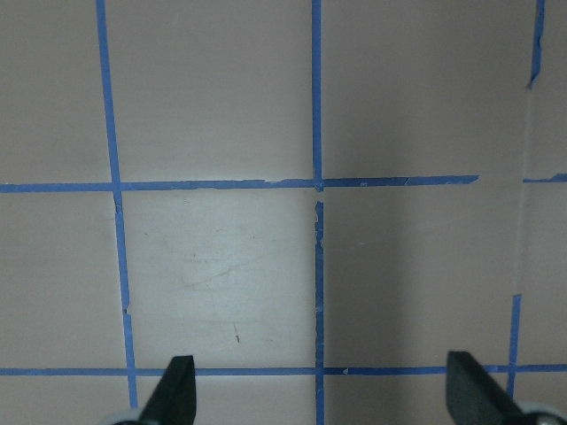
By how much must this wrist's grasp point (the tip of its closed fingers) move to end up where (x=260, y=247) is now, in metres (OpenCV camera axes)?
(-0.044, -0.017, 0.340)

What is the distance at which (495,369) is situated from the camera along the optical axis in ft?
1.70

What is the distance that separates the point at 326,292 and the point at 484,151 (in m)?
0.25

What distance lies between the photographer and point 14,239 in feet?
1.66

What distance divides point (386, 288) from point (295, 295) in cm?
11.2

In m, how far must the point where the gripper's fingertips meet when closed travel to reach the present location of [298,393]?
0.41

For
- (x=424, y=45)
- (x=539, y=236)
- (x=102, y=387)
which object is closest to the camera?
(x=424, y=45)

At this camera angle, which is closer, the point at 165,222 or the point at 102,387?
the point at 165,222

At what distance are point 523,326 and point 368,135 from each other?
305 millimetres

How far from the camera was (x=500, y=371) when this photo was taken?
0.52 metres

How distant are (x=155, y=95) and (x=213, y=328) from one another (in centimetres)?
29.2

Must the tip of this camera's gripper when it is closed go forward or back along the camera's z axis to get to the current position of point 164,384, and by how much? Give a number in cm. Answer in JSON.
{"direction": "back", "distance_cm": 3.7}

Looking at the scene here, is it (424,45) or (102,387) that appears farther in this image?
(102,387)

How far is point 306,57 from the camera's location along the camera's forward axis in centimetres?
46.4

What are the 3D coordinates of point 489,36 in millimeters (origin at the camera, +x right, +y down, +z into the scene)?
(226, -198, 456)

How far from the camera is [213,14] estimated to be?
1.507ft

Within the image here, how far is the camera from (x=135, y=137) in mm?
483

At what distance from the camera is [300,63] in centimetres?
46.5

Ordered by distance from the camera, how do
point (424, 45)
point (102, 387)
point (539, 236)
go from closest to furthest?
point (424, 45), point (539, 236), point (102, 387)

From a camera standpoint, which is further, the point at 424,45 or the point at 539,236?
the point at 539,236

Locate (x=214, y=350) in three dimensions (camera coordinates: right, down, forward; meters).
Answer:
(-0.090, 0.173, 0.523)

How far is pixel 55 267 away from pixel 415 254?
444mm

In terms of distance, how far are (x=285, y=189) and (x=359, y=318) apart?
7.29 inches

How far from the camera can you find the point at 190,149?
483 mm

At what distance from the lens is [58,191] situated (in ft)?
1.62

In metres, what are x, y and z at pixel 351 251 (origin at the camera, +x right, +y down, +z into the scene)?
(0.079, 0.046, 0.498)

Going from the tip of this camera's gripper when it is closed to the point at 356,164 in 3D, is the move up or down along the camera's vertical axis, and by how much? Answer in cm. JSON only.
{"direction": "up", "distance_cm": 11.6}
